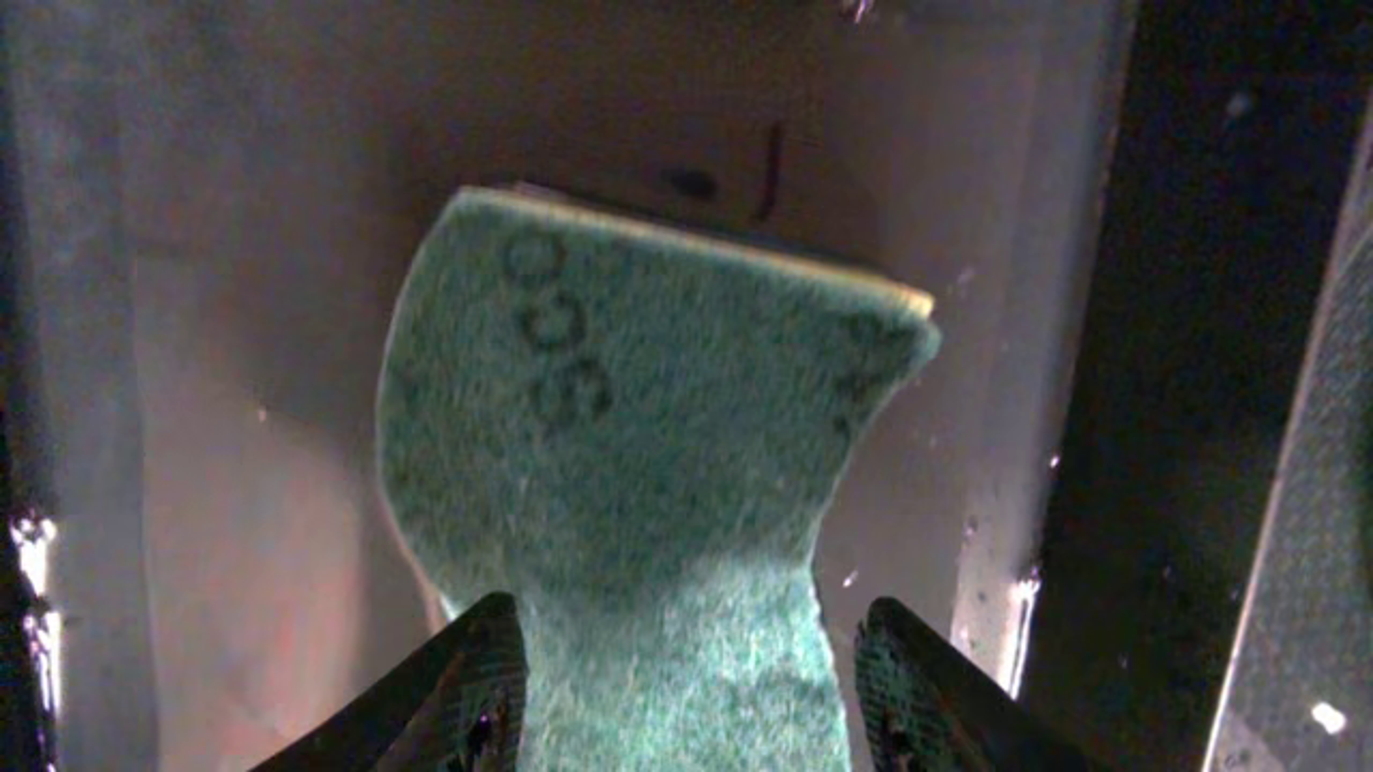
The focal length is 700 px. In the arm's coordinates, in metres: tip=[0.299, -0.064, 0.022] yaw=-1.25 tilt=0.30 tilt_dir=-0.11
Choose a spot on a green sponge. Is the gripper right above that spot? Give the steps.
Green sponge: pixel (642, 449)
Going straight down, the gripper lands at: (676, 600)
Gap right in the image ≈ -0.005 m
Gap up in the image ≈ 0.024 m
Image right, in the arm's axes = (cos(yaw), sin(yaw)) = (cos(-1.25), sin(-1.25)) = (0.315, -0.949)
Image up, in the arm's axes = (-sin(yaw), cos(yaw)) = (0.949, 0.315)
Move = gap right × image right + gap up × image up = -0.005 × (0.315, -0.949) + 0.024 × (0.949, 0.315) = (0.021, 0.012) m
New position = tip + move = (0.299, -0.064) + (0.021, 0.012) = (0.320, -0.052) m
Distance to move = √(0.021² + 0.012²) = 0.024 m
Lined up (within 0.02 m)? 0.024 ≥ 0.02, so no
